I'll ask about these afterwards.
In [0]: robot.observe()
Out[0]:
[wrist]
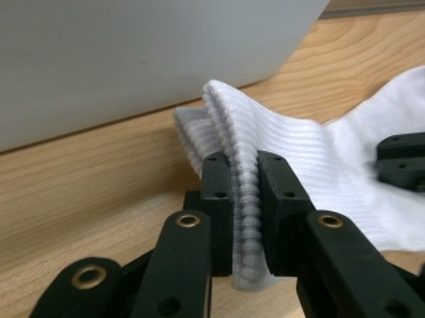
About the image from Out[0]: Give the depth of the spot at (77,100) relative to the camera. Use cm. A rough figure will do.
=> 16
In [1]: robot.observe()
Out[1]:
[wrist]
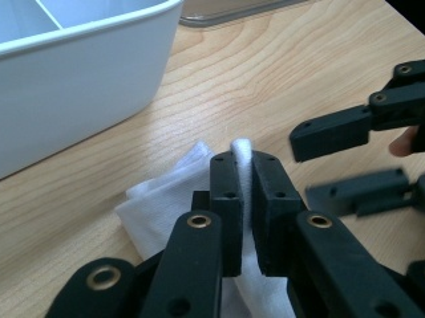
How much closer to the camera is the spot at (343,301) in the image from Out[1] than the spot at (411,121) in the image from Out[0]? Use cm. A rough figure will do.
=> 23
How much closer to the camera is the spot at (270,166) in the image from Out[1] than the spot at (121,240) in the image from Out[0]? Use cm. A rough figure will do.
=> 6
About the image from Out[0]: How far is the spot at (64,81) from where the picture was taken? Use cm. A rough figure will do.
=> 14
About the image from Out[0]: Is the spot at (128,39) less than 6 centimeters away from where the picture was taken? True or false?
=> false
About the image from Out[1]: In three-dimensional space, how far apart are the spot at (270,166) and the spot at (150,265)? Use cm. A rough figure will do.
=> 6
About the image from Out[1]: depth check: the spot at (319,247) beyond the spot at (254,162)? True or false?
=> false
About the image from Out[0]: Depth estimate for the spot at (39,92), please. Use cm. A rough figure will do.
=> 14
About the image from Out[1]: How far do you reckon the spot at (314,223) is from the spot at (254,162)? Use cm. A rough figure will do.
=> 4
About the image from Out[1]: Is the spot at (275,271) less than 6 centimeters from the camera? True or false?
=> false
